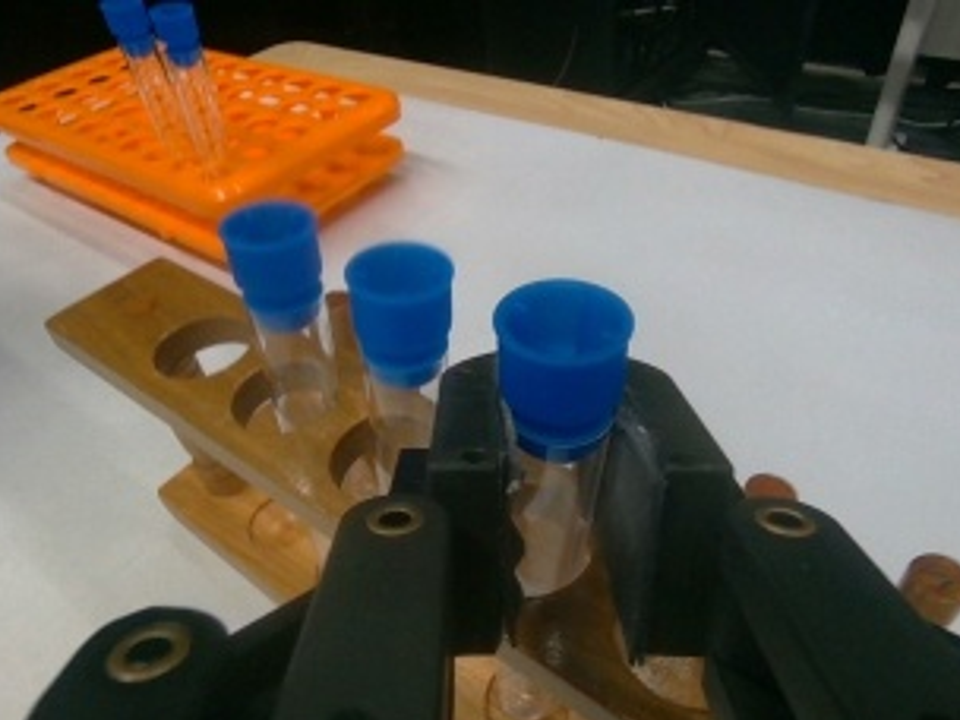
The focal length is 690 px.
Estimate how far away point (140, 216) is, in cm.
34.8
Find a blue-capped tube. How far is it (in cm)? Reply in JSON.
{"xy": [191, 90], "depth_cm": 28.0}
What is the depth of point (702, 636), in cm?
7.9
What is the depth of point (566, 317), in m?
0.071
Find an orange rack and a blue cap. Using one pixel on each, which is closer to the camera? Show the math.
Orange rack: pixel (307, 150), depth ≈ 32.1 cm
Blue cap: pixel (560, 320), depth ≈ 7.1 cm
Depths: 7.1 < 32.1
Answer: blue cap
